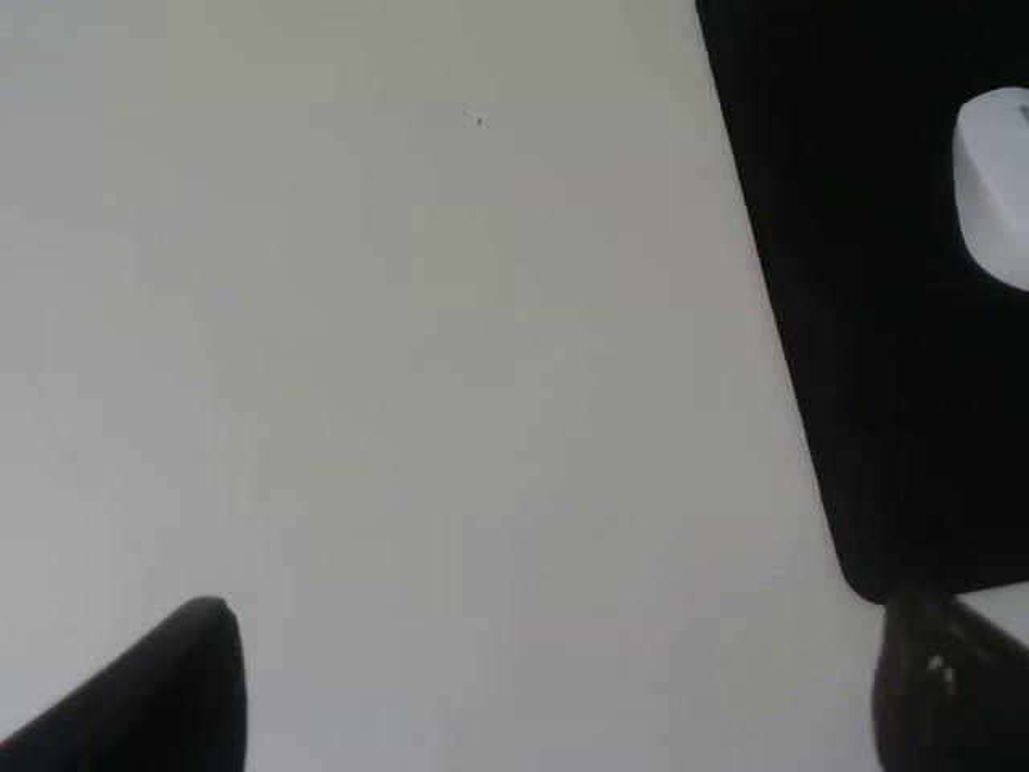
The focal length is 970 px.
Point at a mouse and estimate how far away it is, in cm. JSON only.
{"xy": [997, 177], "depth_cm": 41.1}
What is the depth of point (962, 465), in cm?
39.6
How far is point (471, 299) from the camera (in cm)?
41.5
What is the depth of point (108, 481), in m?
0.381
